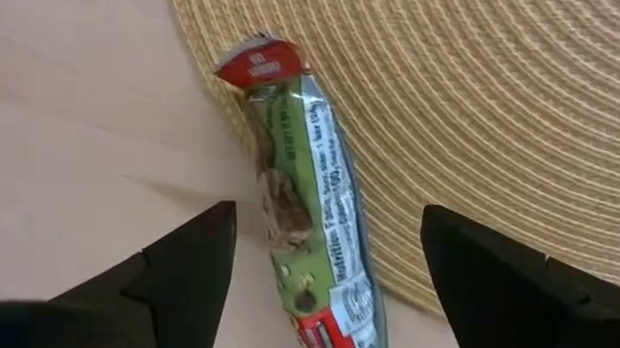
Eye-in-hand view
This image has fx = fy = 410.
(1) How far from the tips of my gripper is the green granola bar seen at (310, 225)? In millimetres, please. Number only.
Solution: 14
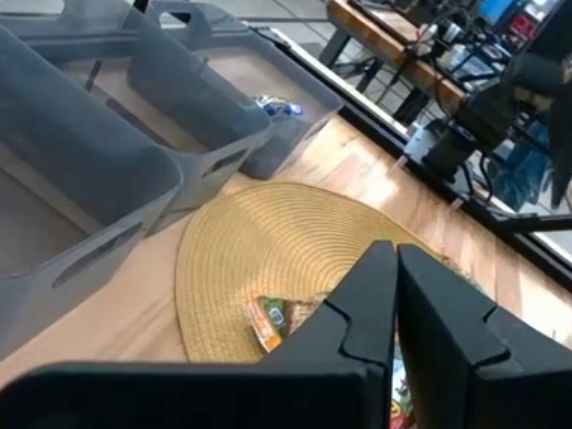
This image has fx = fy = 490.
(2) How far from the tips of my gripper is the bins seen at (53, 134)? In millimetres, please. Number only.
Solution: 288
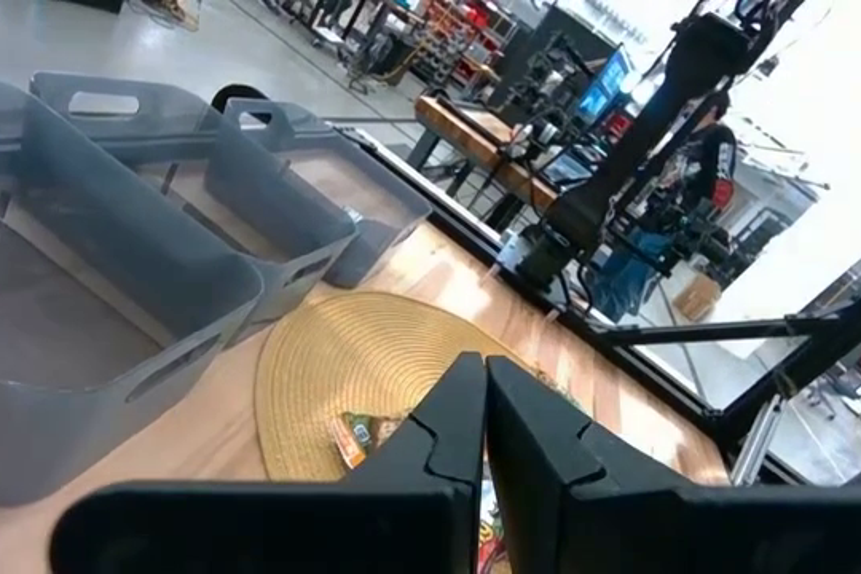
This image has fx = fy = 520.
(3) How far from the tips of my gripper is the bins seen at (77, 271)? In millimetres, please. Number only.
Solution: 317
